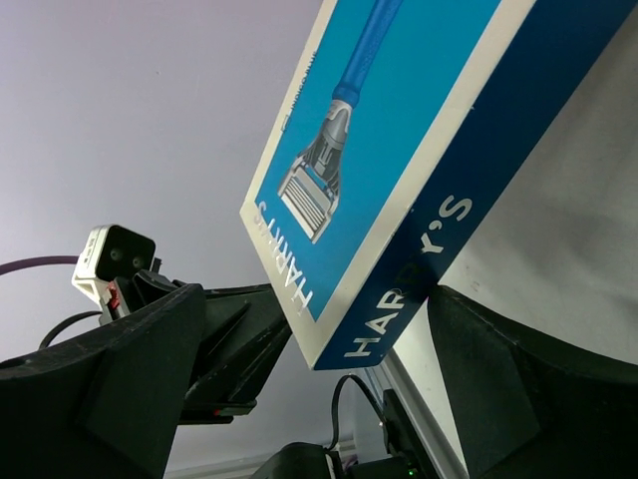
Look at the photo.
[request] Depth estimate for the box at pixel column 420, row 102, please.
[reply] 11.4 cm
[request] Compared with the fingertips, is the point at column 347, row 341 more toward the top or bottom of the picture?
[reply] Bottom
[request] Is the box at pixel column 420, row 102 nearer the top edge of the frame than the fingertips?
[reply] Yes
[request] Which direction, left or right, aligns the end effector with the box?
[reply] Right
